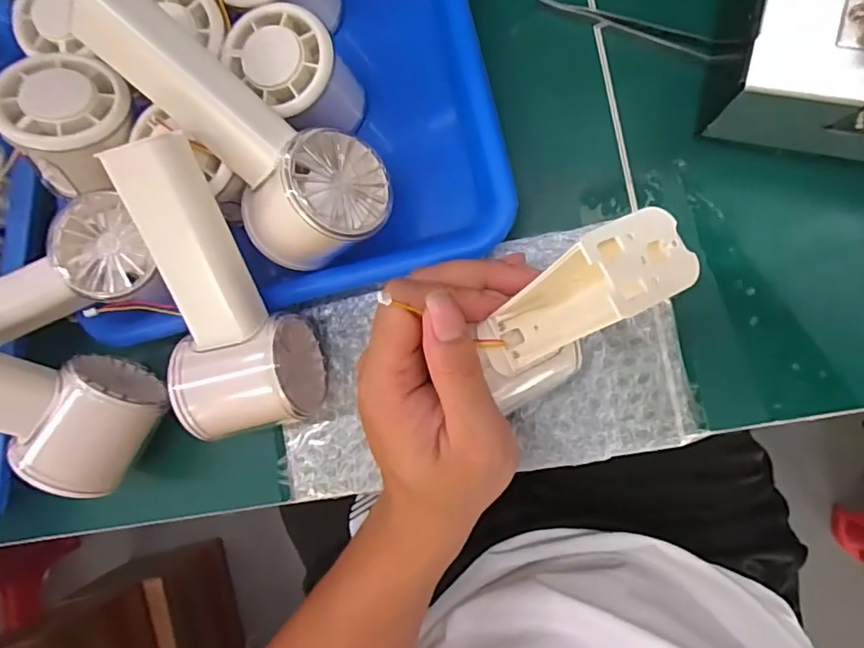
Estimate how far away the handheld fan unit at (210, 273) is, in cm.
27.2
